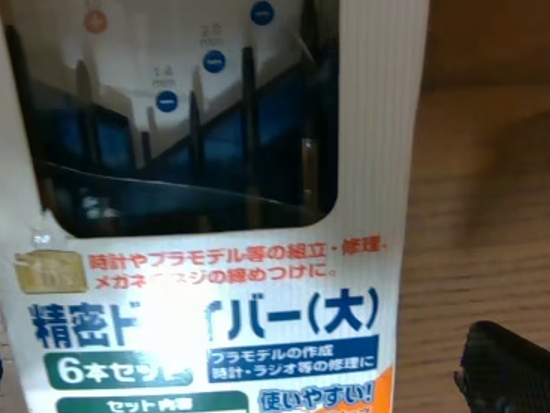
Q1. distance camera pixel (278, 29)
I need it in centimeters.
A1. It's about 7.4 centimeters away.

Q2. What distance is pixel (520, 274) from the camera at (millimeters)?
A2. Around 120 millimeters.

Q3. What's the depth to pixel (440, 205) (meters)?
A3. It's about 0.109 meters away.

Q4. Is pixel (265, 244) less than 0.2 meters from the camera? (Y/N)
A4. Y

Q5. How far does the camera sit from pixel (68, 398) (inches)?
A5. Estimated at 3.7 inches.

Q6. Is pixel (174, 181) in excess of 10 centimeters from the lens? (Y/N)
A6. N

